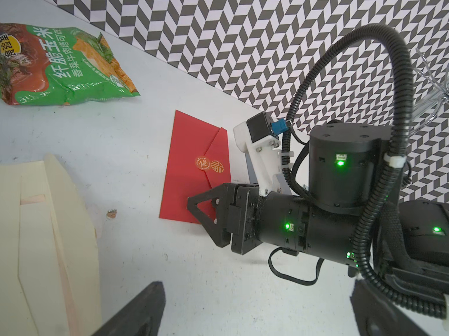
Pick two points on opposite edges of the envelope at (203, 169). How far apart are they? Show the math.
Real span ≈ 11.5 cm
Edge pixels: (167, 164), (230, 173)
Span in pixels = √((230 − 167)² + (173 − 164)²) = 64 px
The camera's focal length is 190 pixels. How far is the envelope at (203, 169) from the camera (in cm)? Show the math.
Depth = focal length × real span ÷ span in pixels = 190 × 11.5 ÷ 64 = 34.1 cm
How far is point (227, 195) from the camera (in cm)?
22.0
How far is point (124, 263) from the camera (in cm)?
21.1
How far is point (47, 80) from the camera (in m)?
0.24
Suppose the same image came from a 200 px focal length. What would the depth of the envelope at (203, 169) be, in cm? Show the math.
Depth = focal length × real span ÷ span in pixels = 200 × 11.5 ÷ 64 = 35.9 cm
